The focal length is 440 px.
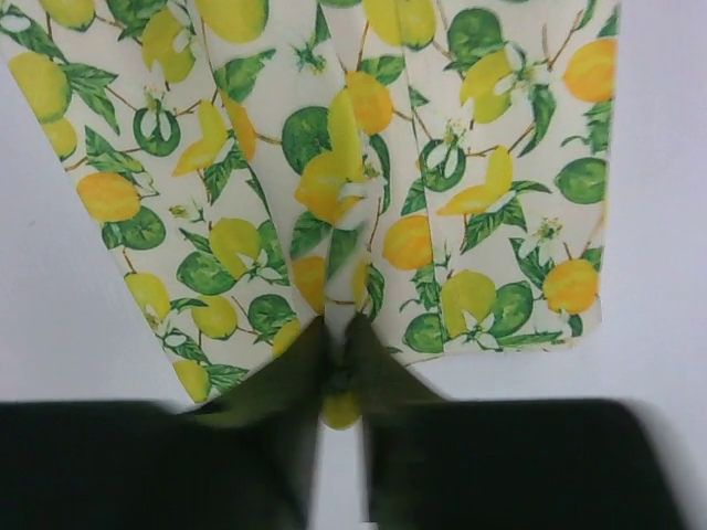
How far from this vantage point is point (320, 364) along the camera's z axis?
119mm

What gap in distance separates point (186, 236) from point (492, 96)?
12.8 cm

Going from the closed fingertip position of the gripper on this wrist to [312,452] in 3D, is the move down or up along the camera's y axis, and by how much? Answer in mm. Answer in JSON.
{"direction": "down", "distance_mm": 25}

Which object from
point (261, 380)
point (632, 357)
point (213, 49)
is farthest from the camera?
point (632, 357)

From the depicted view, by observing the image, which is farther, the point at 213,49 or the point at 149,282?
the point at 149,282

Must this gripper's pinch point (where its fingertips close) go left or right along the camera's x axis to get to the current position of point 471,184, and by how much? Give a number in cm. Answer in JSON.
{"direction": "right", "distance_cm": 5.0}

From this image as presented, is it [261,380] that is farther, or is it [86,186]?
[86,186]

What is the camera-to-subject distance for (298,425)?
0.08 meters

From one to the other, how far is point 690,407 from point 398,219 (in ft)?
0.69

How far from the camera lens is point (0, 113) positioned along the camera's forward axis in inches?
6.63

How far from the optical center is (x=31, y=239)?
18.4cm

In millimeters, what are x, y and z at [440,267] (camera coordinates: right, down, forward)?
(35, 0, 181)

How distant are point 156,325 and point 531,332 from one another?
17.4 cm

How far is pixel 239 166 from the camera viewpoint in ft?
0.53

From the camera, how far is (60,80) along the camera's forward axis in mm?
155

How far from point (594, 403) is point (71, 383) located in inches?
9.24

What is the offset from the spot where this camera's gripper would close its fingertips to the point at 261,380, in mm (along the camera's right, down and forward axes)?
(-14, 4, -59)

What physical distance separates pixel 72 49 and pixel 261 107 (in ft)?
0.23

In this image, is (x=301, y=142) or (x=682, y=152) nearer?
(x=301, y=142)

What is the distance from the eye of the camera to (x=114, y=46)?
15.1cm

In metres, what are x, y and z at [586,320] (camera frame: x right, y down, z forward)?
(0.114, 0.026, 0.214)

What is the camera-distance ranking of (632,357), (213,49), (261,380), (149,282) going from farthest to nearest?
(632,357), (149,282), (213,49), (261,380)

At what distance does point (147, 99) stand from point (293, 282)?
86 millimetres

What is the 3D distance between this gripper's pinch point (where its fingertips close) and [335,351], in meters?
0.02

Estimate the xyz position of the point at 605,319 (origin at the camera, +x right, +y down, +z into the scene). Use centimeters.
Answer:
(12.7, 2.6, 21.9)

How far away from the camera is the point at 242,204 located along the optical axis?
167 millimetres

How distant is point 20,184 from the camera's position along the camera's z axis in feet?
0.58
